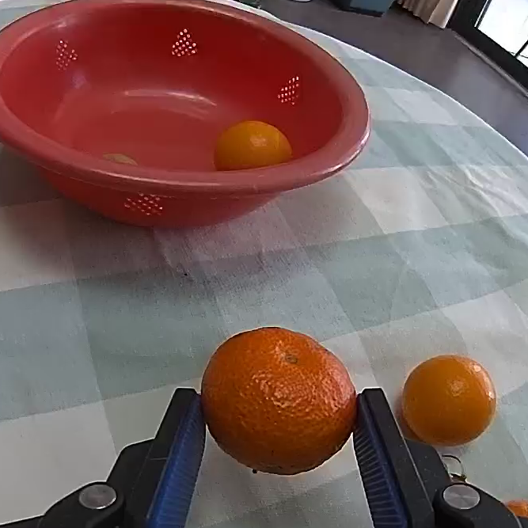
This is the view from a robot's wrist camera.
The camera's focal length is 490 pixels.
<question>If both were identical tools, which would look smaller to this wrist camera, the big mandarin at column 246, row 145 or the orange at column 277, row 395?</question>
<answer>the big mandarin</answer>
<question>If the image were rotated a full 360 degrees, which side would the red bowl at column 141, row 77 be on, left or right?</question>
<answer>left</answer>
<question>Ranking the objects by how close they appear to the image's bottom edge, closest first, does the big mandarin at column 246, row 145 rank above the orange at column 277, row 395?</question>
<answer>no</answer>
